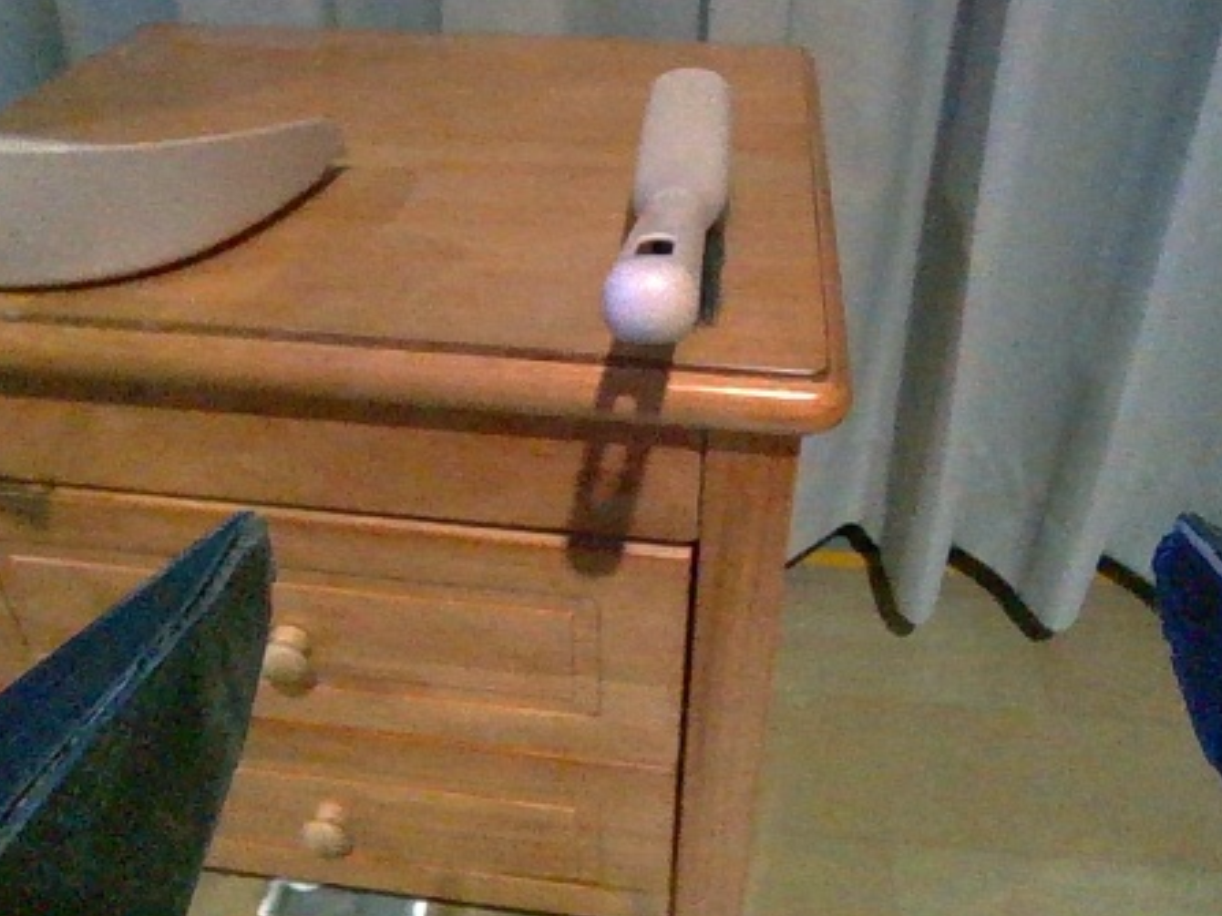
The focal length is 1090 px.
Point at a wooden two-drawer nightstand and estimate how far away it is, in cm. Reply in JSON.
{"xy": [523, 509], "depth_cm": 45.4}
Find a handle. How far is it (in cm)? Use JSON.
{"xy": [329, 832], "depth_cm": 60.1}
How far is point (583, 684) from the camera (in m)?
0.511
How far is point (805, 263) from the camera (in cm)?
45.5
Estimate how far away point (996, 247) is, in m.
0.764
